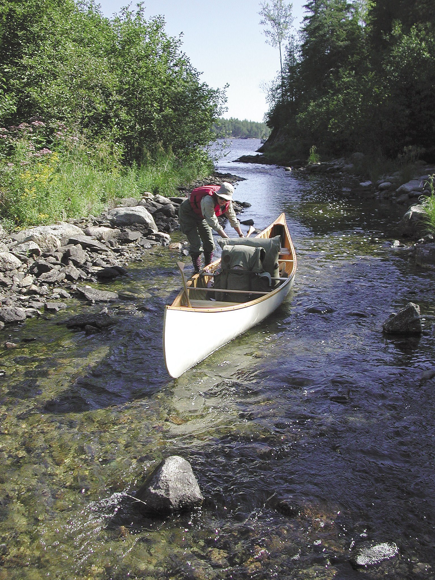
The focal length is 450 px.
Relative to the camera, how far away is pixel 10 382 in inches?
224

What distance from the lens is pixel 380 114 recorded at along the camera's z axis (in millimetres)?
23516

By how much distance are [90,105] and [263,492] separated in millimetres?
15437

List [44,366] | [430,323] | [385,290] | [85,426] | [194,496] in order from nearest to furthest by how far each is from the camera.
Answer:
[194,496] < [85,426] < [44,366] < [430,323] < [385,290]

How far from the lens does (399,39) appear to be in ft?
84.6

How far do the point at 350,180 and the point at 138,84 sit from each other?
13.0 meters

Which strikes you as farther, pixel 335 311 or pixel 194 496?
pixel 335 311

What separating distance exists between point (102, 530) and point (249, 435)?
5.64 ft

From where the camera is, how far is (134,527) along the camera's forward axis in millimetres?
3539

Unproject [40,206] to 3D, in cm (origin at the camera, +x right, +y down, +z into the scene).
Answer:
(-416, -196, 1063)

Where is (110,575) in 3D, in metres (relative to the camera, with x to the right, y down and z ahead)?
(-0.74, 1.98, 3.15)

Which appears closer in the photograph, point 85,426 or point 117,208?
point 85,426

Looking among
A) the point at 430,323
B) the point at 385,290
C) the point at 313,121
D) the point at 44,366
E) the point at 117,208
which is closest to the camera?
the point at 44,366

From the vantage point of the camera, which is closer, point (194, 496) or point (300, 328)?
point (194, 496)

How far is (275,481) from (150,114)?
1720 centimetres

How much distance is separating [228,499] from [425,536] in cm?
154

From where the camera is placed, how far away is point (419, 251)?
10414 millimetres

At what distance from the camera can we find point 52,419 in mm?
4984

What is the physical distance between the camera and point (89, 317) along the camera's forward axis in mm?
7426

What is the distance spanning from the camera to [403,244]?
12281 mm

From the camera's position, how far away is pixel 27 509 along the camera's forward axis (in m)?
3.74

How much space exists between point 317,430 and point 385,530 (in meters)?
1.33

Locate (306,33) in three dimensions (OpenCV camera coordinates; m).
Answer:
(10.12, -29.01, 51.31)
